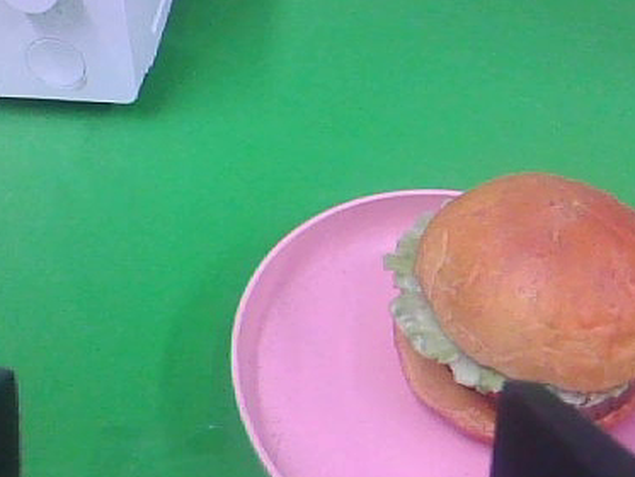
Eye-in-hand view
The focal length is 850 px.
To bring the tool in line with the burger, nudge it right.
The fingertips would draw level with the pink plate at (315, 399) after a forward move of 238 millimeters.
From the lens, the burger is about 324 millimeters away.
To be in line with the pink plate, the fingertips should slide 29 millimeters to the right.
